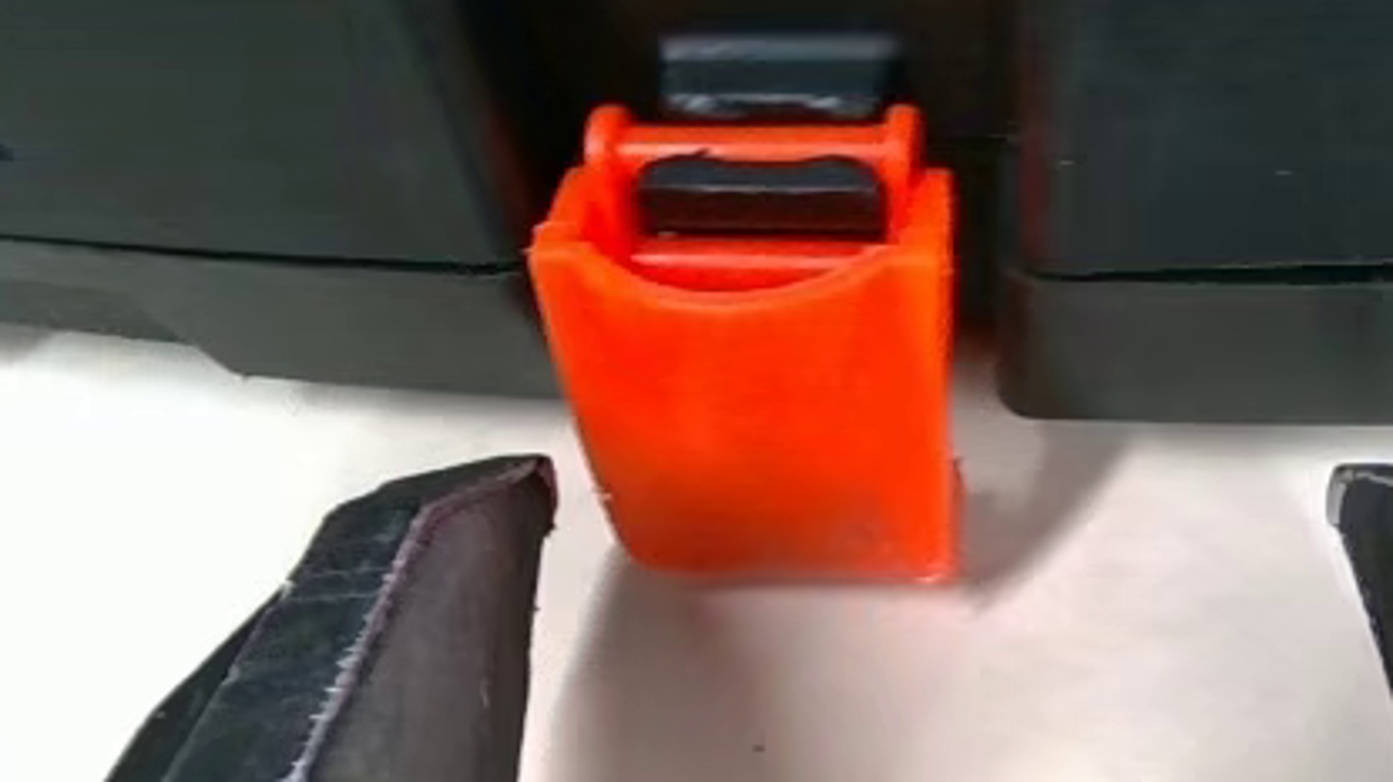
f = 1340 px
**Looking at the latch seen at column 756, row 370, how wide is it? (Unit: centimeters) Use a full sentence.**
To fit around the latch seen at column 756, row 370, the fingers should spread 3 cm.

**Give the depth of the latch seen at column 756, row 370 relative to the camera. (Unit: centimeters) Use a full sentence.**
The latch seen at column 756, row 370 appears at a camera distance of 9 cm.

